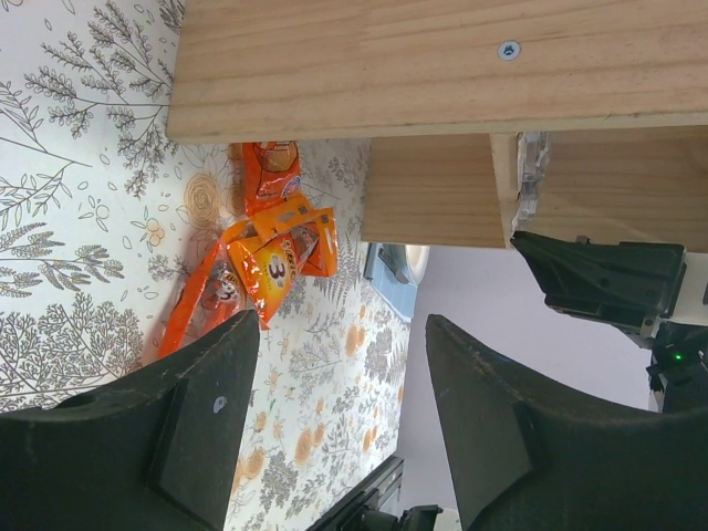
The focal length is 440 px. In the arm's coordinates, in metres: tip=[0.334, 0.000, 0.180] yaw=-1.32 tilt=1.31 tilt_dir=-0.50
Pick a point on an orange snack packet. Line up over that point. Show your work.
Orange snack packet: pixel (271, 163)
Spot straight below the gripper: (29, 294)
Gap right in the image ≈ 0.178 m
Gap up in the image ≈ 0.086 m
Image right, in the arm's axes = (cos(yaw), sin(yaw)) = (cos(-1.32), sin(-1.32)) = (0.248, -0.969)
Image up, in the arm's axes = (-sin(yaw), cos(yaw)) = (0.969, 0.248)
Move = gap right · image right + gap up · image up = 0.178 · (0.248, -0.969) + 0.086 · (0.969, 0.248) = (0.127, -0.151) m
Target = tip + move = (0.334, 0.000) + (0.127, -0.151) = (0.461, -0.151) m
Length of the move = √(0.127² + (-0.151)²) = 0.197 m
Lined up to begin with (within 0.02 m)? 0.197 ≥ 0.02, so no
